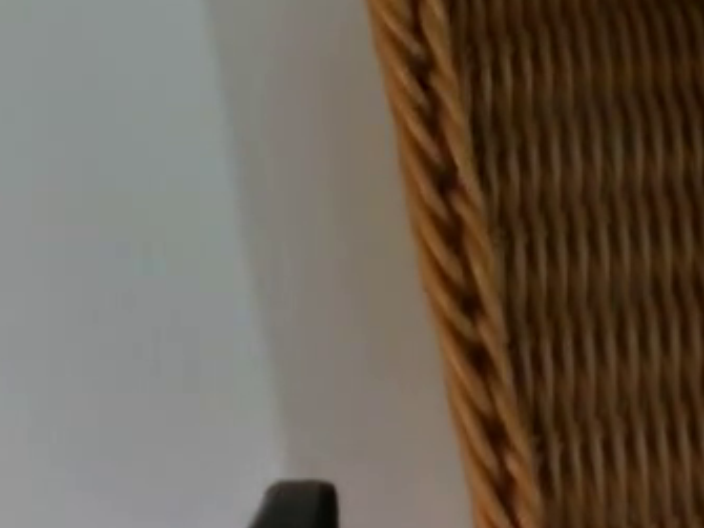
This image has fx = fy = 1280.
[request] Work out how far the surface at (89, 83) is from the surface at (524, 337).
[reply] Approx. 11.7 centimeters.
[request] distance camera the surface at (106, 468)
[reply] Approx. 28.4 centimeters.
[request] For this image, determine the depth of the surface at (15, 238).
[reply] Approx. 28.8 centimeters.
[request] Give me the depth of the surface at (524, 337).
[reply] Approx. 29.7 centimeters.
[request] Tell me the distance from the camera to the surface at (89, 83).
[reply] Approx. 29.9 centimeters.
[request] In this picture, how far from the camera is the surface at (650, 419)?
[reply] Approx. 30.0 centimeters.
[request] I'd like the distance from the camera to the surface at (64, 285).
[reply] Approx. 28.9 centimeters.
